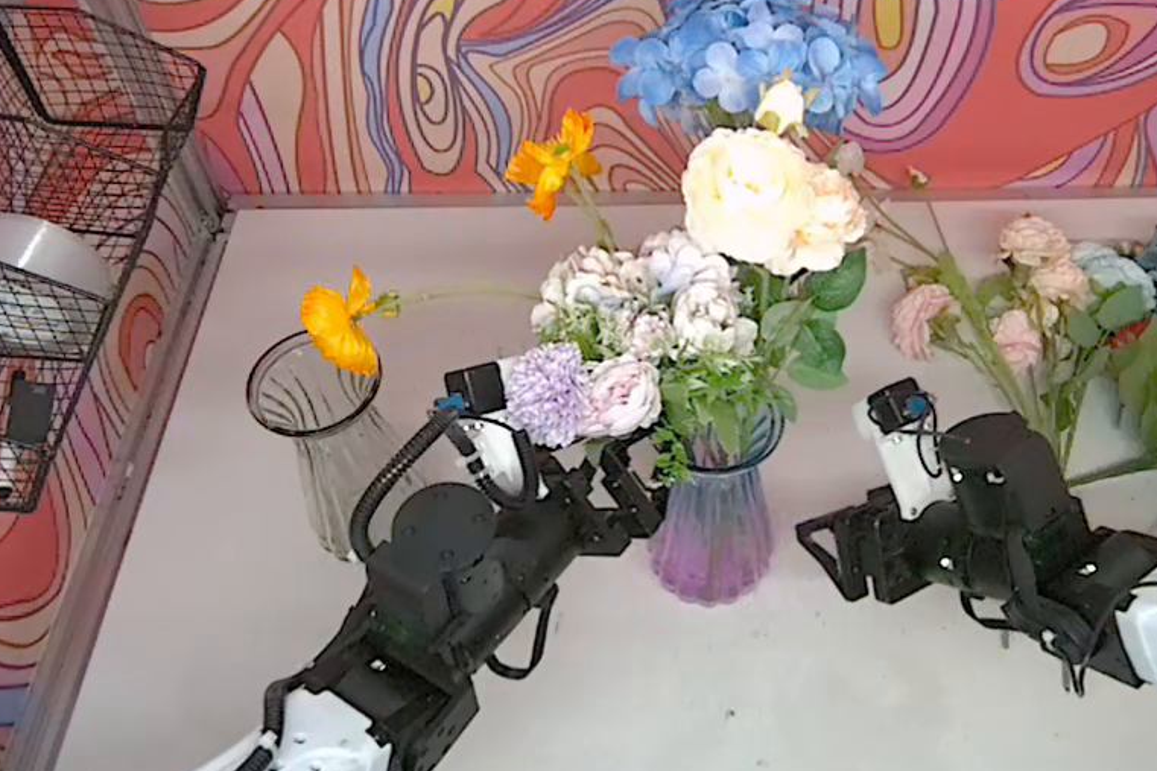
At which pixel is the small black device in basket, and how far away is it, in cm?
(34, 400), 74.6 cm
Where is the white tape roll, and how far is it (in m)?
(31, 244), 0.756 m
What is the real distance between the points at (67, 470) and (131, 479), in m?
0.069
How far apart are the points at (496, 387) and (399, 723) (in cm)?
20.0
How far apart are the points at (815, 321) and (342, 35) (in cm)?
63.7
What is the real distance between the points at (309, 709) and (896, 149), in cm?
88.0
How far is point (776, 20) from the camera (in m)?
0.699
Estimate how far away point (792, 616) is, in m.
0.930
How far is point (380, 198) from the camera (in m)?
1.272
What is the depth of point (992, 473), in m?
0.682
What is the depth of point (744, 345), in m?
0.719
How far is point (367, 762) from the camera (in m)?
0.567
